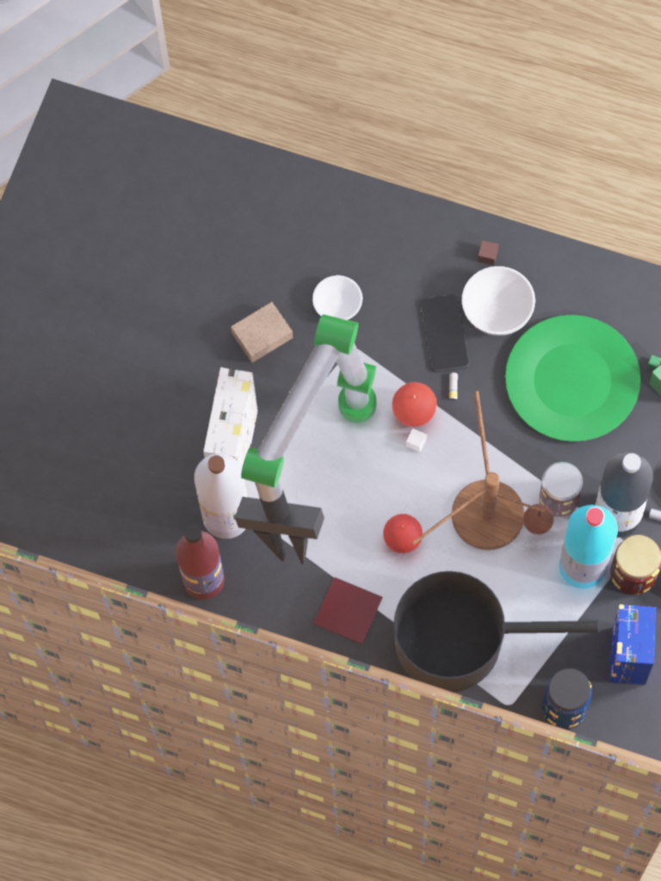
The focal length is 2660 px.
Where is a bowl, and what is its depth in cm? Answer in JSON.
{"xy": [337, 297], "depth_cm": 510.2}
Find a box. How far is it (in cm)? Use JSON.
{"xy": [231, 415], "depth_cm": 481.2}
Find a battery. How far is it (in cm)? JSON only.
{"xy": [453, 386], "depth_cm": 502.7}
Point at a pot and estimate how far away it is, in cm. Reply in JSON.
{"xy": [459, 630], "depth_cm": 488.3}
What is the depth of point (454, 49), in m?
6.275
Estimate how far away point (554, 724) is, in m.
4.804
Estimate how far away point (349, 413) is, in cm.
499.2
